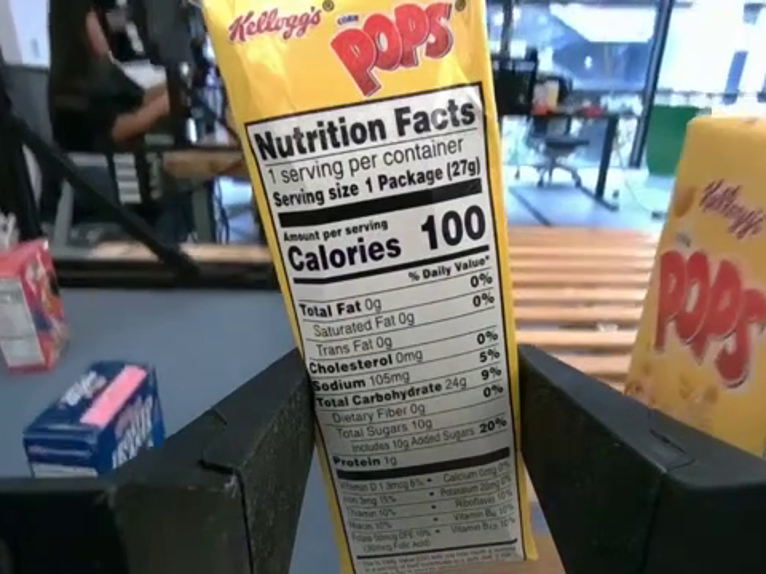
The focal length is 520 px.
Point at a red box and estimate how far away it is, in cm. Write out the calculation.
Position in the image: (16, 279)
Endpoints: (8, 251), (44, 368)
Apparent size = sqrt((44 - 8)^2 + (368 - 251)^2) = 122 px
Real size: about 12.6 cm
Distance from the camera = focal length * real size / apparent size = 520 * 12.6 / 122 = 53.7 cm
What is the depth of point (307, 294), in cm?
8.8
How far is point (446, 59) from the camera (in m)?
0.077
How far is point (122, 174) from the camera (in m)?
1.775
